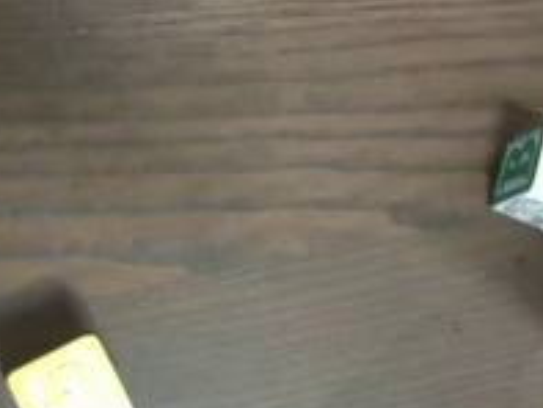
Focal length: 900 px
Tell me how far into the scene the point at 516,59 sits, measured from the camera.
approximately 14.8 inches
For this image, determine the depth of the point at 260,59.
approximately 13.4 inches
What's the camera's distance to the point at 221,299?
approximately 12.4 inches
Where along the depth axis is the point at 277,288, counting from the camera?
approximately 12.7 inches
depth of the point at 354,23
approximately 14.1 inches
For the log: distance between the point at 516,59 and the point at 354,23?
approximately 2.7 inches
